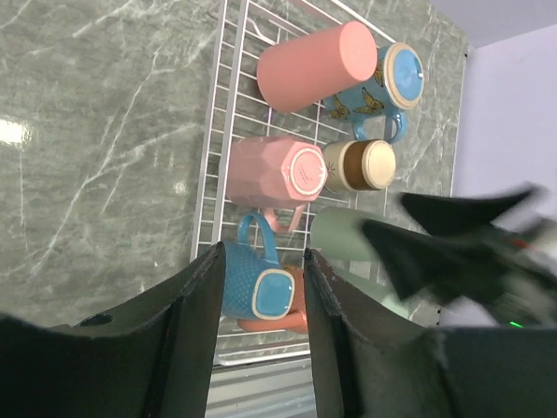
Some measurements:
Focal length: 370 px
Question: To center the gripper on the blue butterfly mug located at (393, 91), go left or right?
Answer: right

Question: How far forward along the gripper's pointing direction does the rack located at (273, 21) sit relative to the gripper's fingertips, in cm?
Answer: 41.5 centimeters

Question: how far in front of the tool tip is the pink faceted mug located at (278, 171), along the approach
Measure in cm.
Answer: 17.5 centimeters

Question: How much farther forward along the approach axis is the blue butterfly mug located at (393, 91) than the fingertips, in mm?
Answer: 318 millimeters

